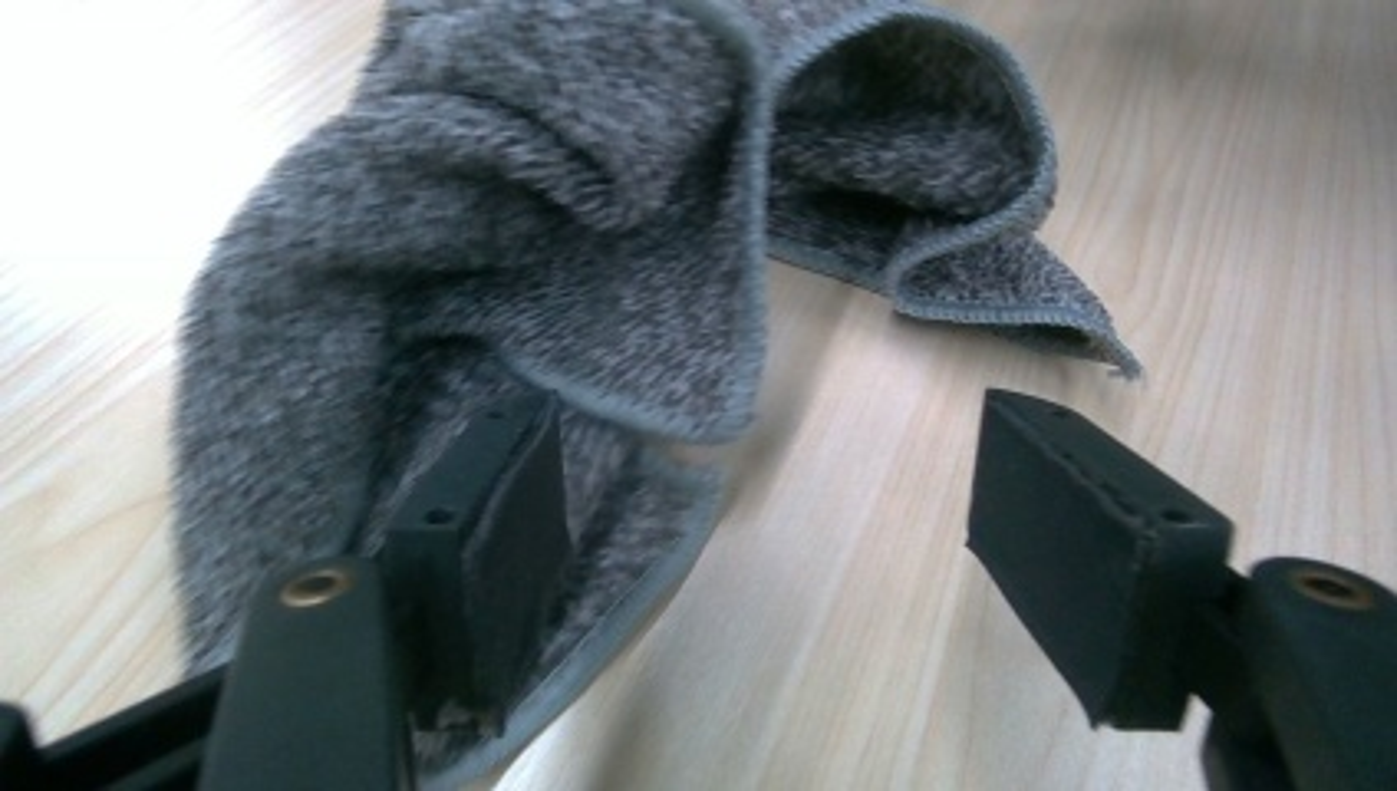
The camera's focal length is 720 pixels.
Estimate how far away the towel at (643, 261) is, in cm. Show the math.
Real size ≈ 17.5 cm
Edges: (179, 548), (995, 45)
Size in the image = √((995 - 179)² + (548 - 45)²) = 959 px
Distance = focal length × real size / size in the image = 720 × 17.5 / 959 = 13.1 cm
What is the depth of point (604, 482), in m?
0.142
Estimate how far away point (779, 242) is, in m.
0.183
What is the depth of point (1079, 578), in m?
0.076
